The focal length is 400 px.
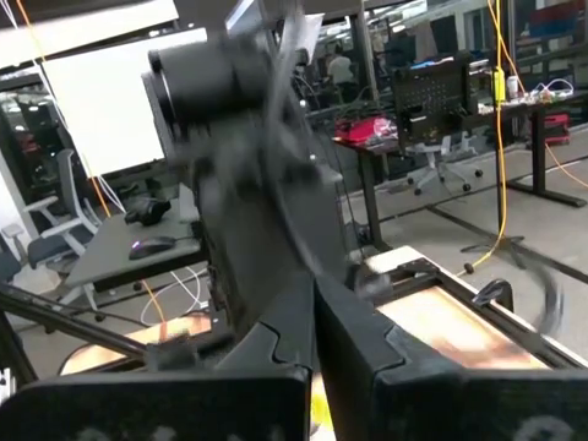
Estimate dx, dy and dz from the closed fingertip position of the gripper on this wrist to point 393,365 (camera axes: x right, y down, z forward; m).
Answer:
(0.007, 0.003, -0.049)

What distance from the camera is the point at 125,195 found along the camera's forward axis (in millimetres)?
3250

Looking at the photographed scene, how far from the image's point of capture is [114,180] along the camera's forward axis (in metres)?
3.198

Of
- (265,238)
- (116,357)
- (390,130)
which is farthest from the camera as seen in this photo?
(390,130)

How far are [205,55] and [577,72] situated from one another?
17.880 ft

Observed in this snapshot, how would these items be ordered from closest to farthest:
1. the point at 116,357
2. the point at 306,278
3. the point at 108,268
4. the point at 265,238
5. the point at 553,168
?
the point at 306,278, the point at 265,238, the point at 116,357, the point at 108,268, the point at 553,168

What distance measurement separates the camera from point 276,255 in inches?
6.79

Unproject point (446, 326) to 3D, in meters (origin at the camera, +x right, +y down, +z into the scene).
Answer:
(0.244, 0.170, 0.641)

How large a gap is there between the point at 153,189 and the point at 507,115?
106.16 inches

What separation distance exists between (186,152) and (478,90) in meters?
2.634

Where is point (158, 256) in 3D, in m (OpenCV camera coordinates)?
(-0.359, 0.096, 1.042)

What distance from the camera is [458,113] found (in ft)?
7.744

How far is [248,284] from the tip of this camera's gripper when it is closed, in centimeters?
7.0

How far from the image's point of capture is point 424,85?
7.376 feet

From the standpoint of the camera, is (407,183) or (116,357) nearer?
(116,357)

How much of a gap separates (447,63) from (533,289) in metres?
1.315

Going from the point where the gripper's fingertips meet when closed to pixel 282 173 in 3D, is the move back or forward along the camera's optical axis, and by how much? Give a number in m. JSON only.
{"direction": "forward", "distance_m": 0.064}

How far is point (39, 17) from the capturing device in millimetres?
2947

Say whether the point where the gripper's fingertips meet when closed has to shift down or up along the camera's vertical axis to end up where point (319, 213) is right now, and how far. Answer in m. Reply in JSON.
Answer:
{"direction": "up", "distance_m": 0.021}

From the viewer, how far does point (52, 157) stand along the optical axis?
3.277 m

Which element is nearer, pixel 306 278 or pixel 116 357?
pixel 306 278

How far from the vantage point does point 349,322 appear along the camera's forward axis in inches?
2.96

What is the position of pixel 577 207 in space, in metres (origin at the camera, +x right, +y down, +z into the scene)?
(1.985, -0.090, 2.810)

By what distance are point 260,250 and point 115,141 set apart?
322.8 cm

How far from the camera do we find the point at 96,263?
3.558 feet

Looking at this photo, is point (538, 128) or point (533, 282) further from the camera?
point (538, 128)

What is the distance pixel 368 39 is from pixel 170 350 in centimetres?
377.8
